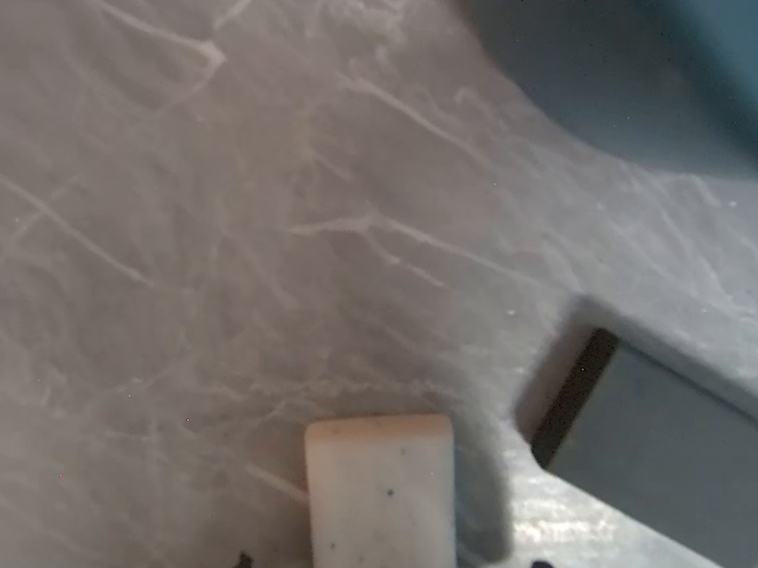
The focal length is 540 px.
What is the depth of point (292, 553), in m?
0.101
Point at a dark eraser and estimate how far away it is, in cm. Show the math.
Location: (640, 438)
Edge pixels: (638, 520), (711, 395)
Apparent size = √((711 - 638)² + (520 - 395)²) = 145 px
Physical size ≈ 2.4 cm
Depth = focal length · physical size / apparent size = 540 · 2.4 / 145 = 8.9 cm
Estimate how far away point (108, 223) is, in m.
0.089
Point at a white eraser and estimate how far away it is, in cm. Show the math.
Location: (377, 462)
Edge pixels: (313, 555), (455, 547)
Apparent size = √((455 - 313)² + (555 - 547)²) = 142 px
Physical size ≈ 2.4 cm
Depth = focal length · physical size / apparent size = 540 · 2.4 / 142 = 9.1 cm
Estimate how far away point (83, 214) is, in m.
0.089
